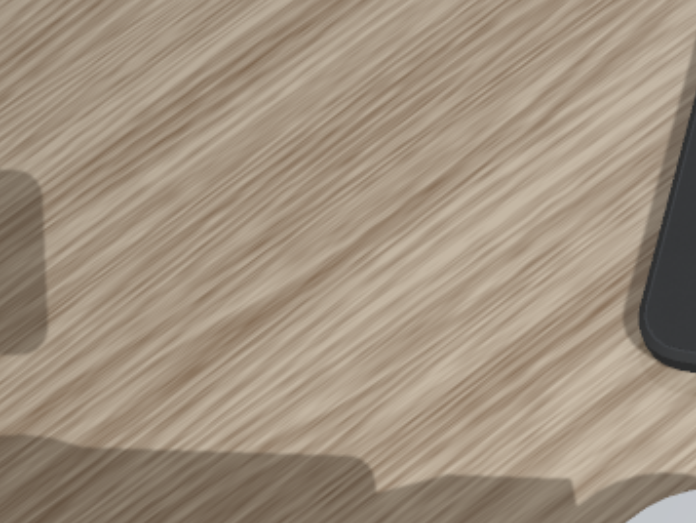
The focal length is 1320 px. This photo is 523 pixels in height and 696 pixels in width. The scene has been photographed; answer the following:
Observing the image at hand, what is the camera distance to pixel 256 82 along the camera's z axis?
33.6 centimetres

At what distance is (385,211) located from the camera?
30.5 centimetres

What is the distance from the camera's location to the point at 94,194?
0.338 meters

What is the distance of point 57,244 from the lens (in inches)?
13.16

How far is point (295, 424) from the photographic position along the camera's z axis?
0.944 ft

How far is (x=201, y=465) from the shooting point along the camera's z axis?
291 mm
